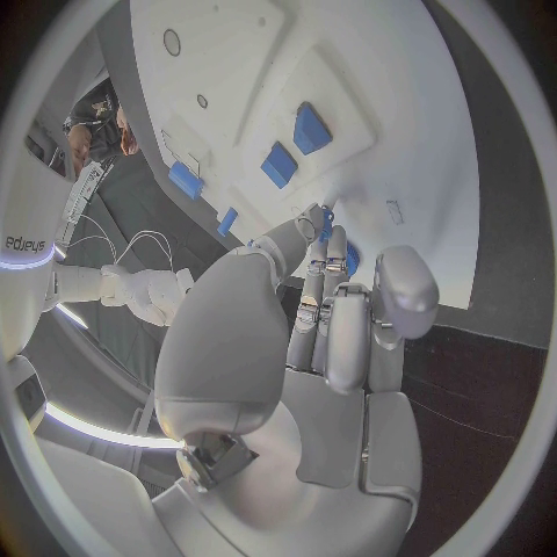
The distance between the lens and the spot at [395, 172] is 72 mm.
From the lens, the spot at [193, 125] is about 126 mm away.
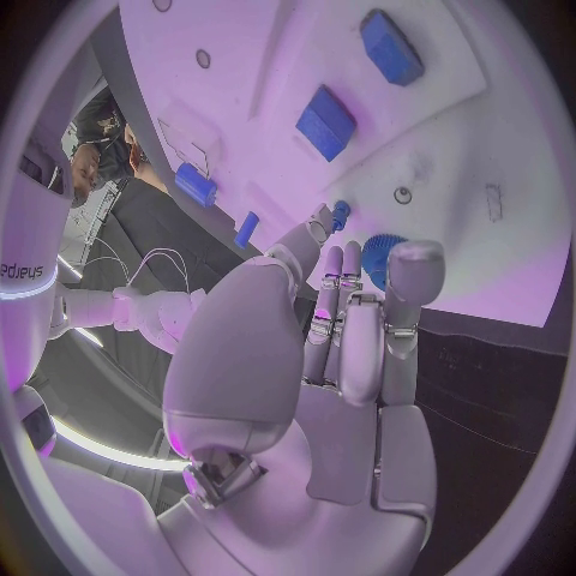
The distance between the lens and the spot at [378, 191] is 85 mm.
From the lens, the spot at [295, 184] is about 123 mm away.
